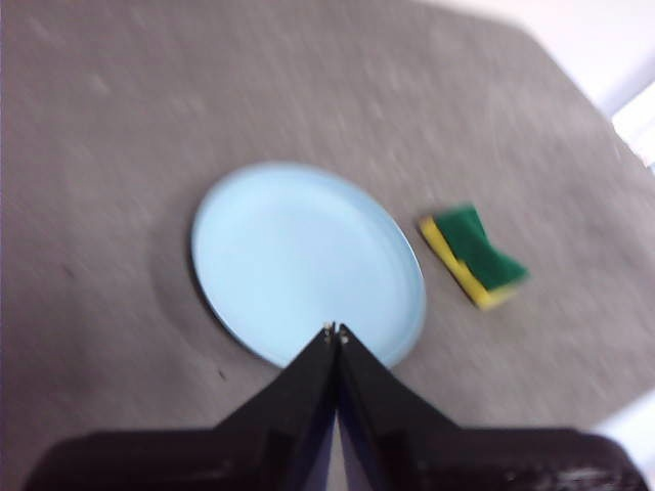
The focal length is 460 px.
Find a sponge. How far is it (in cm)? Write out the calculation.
Location: (475, 256)
Opposite edges: (448, 270), (488, 240)
Apparent size = √((488 − 448)² + (270 − 240)²) = 50 px
Physical size ≈ 4.9 cm
Distance = focal length × physical size ÷ apparent size = 460 × 4.9 ÷ 50 = 45.1 cm
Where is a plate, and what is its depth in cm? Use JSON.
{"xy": [307, 260], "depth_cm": 40.1}
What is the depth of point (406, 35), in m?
0.781
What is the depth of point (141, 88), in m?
0.438
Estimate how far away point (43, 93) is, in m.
0.386
